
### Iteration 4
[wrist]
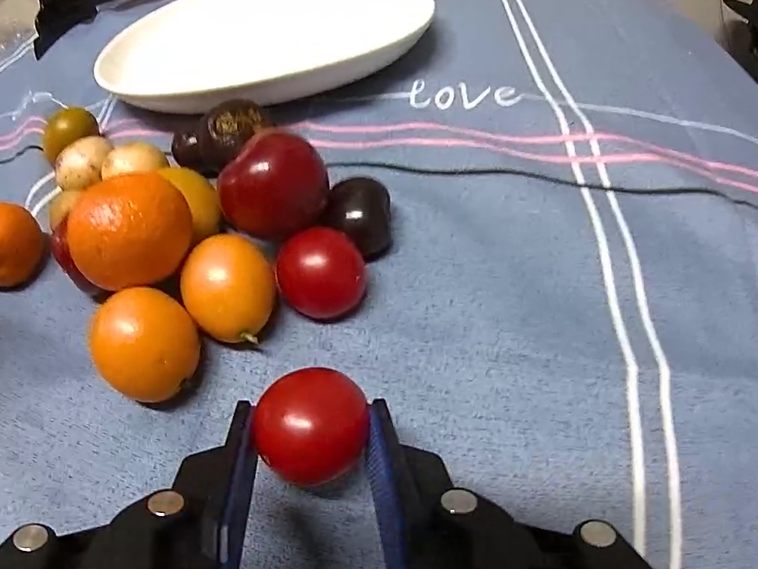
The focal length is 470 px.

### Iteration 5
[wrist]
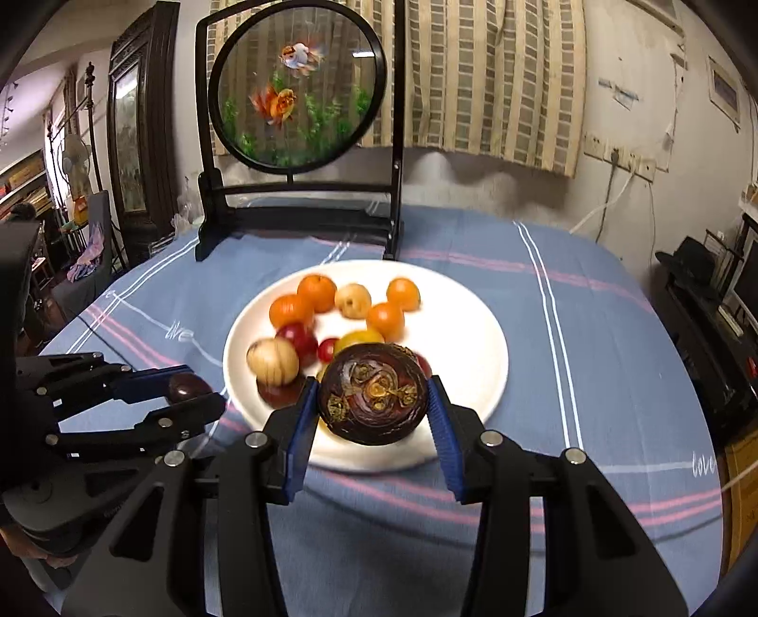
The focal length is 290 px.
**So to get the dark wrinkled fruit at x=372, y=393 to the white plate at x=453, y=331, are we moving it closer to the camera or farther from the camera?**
farther

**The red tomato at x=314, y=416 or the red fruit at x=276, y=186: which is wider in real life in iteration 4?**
the red fruit

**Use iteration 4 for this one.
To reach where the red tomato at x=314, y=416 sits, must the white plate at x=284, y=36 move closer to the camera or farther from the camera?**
closer

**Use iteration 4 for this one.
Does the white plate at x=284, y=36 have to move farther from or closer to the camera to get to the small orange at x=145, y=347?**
closer

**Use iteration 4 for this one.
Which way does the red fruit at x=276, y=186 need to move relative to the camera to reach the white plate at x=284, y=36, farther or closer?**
farther

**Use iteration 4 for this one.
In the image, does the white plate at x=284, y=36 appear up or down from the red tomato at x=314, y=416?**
up

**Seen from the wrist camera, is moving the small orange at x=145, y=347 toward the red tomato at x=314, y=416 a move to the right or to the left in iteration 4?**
right

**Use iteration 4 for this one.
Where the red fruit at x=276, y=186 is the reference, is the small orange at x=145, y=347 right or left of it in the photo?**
left

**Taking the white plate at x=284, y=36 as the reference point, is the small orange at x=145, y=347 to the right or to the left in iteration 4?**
left

